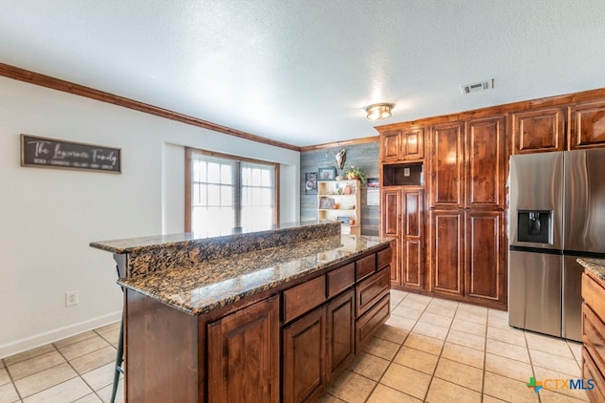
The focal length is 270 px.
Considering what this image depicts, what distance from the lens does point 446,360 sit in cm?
223

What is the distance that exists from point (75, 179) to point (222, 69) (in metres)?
1.80

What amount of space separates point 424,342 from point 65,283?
342 centimetres

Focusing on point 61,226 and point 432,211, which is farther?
point 432,211

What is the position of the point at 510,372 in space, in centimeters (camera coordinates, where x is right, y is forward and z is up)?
(159, 207, -131)

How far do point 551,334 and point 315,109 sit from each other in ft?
10.9

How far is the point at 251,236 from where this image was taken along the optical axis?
6.63 feet

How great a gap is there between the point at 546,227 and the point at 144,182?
427 cm

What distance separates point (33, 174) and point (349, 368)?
124 inches

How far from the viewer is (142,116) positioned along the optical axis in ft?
10.2

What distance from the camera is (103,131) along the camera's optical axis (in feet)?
9.18

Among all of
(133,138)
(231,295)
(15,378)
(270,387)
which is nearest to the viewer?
(231,295)

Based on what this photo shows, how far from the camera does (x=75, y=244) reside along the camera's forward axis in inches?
103

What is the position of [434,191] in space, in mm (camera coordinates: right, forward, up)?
(1747, 3601, 133)

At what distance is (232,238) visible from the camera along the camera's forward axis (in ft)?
6.20

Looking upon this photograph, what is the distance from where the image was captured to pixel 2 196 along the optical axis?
2237mm

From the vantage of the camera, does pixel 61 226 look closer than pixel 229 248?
No

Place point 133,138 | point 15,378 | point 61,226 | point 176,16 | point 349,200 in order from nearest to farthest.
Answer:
1. point 176,16
2. point 15,378
3. point 61,226
4. point 133,138
5. point 349,200

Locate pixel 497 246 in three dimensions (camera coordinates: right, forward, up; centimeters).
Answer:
(230, 320, -53)

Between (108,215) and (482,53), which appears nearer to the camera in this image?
(482,53)

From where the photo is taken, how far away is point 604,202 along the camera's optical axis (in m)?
2.40

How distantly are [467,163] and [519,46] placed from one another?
167 centimetres

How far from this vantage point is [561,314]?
2.58m
